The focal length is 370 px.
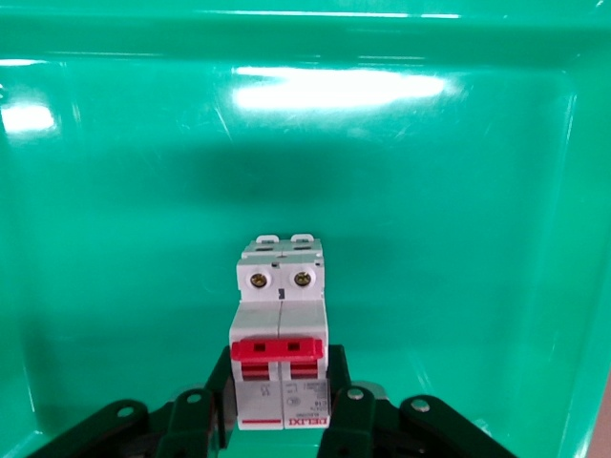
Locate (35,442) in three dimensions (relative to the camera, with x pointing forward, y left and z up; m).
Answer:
(0.217, 0.161, -0.125)

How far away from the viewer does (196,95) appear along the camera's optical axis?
172 mm

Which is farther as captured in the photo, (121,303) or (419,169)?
(121,303)

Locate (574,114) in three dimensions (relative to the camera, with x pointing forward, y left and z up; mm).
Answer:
(170, -124, 54)

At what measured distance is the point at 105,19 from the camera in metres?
0.15

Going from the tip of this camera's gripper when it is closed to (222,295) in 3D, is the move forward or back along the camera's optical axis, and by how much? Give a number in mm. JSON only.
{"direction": "forward", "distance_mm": 35}

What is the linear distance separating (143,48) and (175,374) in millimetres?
171

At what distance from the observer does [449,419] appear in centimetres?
10.2

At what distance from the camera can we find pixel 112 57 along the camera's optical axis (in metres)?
0.17

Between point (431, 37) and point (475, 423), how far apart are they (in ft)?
0.70

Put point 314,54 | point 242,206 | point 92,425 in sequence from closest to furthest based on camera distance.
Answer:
point 92,425, point 314,54, point 242,206

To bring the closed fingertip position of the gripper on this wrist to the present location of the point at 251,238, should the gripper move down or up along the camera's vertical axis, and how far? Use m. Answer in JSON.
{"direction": "up", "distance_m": 0.056}

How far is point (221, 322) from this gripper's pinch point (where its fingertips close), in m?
0.05

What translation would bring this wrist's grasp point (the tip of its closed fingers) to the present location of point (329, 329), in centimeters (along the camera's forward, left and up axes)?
(4.0, -2.3, 0.5)

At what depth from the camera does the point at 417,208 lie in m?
0.18

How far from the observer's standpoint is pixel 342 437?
89mm

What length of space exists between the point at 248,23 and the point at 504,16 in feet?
0.33

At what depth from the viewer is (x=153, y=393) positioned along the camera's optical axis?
0.21m

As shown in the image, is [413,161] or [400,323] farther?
[400,323]

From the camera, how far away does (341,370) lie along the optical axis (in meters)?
0.14

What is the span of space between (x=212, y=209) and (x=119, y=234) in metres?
0.05

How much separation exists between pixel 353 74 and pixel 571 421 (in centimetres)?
20.6

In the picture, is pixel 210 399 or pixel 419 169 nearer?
pixel 210 399

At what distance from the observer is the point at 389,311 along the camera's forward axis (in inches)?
7.89

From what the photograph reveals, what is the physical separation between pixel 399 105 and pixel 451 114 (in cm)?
2.5

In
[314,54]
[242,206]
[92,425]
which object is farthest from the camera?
[242,206]

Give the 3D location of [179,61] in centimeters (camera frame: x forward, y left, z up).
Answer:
(16.7, 5.8, 7.7)
